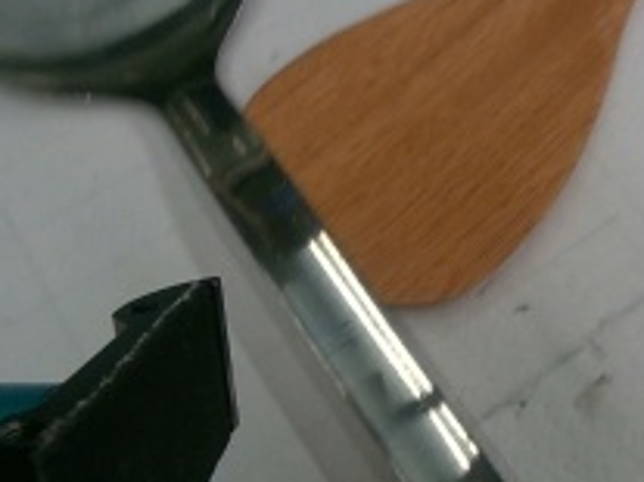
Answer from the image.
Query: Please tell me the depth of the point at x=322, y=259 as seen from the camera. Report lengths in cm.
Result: approx. 16 centimetres
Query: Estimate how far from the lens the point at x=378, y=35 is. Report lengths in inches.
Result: approx. 7 inches
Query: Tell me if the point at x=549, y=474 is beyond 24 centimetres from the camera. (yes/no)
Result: no
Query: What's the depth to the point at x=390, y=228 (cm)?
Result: approx. 15 centimetres
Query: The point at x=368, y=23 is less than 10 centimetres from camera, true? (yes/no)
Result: no
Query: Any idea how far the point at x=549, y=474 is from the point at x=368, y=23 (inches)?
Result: approx. 5 inches
